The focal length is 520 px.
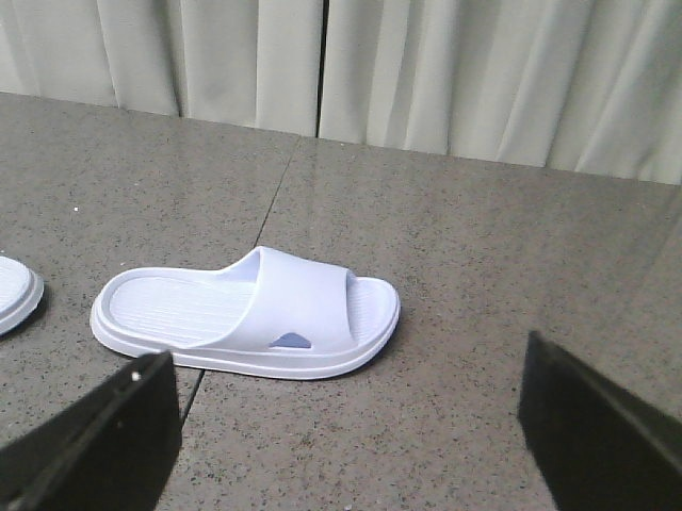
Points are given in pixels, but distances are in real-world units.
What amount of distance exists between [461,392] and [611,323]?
0.181 meters

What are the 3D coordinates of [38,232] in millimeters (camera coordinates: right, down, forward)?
(-289, -10, 512)

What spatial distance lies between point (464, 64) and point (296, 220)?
0.312 metres

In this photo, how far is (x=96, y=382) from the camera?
0.380m

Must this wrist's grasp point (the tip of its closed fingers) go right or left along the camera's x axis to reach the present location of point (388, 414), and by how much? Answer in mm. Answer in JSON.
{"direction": "right", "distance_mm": 34}

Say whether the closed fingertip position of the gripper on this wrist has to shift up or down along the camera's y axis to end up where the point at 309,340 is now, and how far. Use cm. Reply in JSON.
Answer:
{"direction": "down", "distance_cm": 4.0}

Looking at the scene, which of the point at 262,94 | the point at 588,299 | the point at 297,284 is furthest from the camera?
the point at 262,94

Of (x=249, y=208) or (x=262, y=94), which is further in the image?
(x=262, y=94)

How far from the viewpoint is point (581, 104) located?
701 millimetres

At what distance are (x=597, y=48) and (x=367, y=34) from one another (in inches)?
11.27

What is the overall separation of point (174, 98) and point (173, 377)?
71.0cm

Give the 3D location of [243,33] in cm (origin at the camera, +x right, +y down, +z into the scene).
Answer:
(-12.5, -27.7, 69.8)

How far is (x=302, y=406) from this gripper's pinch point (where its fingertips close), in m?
0.278

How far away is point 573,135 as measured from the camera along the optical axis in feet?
2.385

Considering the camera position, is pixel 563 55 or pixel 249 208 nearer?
pixel 249 208

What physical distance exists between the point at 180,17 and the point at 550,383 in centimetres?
71.0

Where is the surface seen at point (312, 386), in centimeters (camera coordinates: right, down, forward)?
(-1.9, 10.8, 39.5)

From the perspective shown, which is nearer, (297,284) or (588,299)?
(297,284)

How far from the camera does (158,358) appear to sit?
10.8cm

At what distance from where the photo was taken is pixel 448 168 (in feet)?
2.360

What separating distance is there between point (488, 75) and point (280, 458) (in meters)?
0.552

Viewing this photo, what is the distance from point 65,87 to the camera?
2.481 ft

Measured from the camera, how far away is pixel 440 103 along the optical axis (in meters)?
0.707

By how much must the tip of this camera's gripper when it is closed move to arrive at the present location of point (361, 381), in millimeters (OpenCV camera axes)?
(15, 74, 286)

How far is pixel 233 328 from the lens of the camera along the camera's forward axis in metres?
0.376

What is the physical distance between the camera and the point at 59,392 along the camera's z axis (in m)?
0.370

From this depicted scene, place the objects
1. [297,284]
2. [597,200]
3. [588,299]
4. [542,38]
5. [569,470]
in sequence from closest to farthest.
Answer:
1. [569,470]
2. [297,284]
3. [588,299]
4. [542,38]
5. [597,200]
